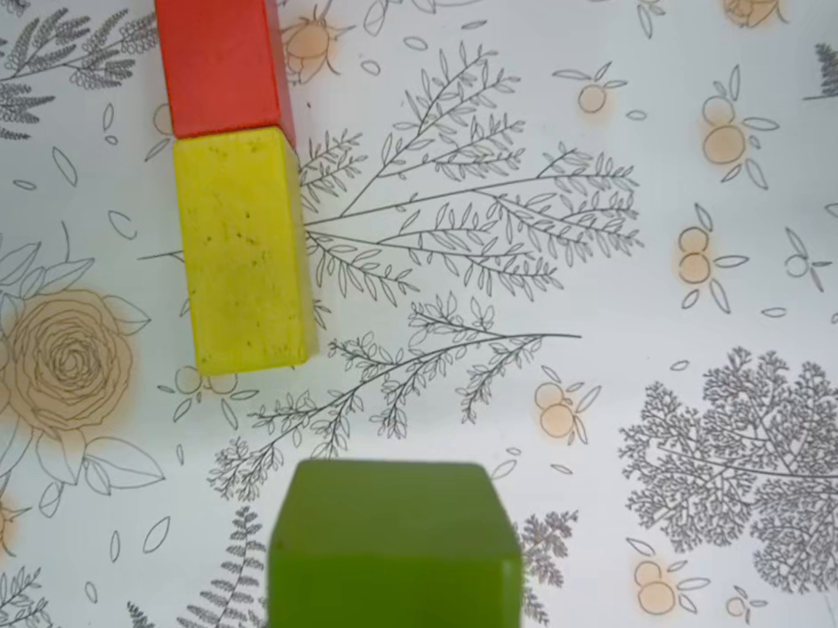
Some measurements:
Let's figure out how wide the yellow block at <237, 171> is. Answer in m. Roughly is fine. approx. 0.03 meters
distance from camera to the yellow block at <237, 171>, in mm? approx. 158 millimeters
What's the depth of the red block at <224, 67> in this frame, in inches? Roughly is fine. approx. 6 inches
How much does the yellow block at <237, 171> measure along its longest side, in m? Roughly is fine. approx. 0.06 meters
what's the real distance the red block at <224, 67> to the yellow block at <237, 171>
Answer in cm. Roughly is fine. approx. 3 centimeters
